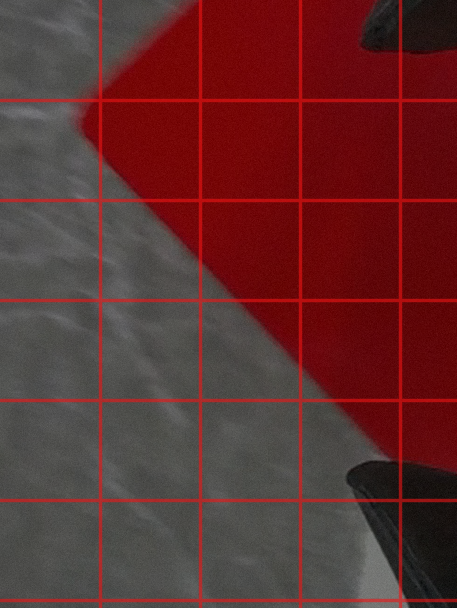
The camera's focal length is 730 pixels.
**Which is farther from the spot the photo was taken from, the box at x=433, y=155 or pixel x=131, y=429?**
pixel x=131, y=429

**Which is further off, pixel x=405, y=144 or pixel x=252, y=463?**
pixel x=252, y=463

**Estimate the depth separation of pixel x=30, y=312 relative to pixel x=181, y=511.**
approx. 5.4cm

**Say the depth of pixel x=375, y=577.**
approx. 32.2cm

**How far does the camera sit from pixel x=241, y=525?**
approx. 34.7cm

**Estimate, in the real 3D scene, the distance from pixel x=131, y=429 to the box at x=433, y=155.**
approx. 20.3cm

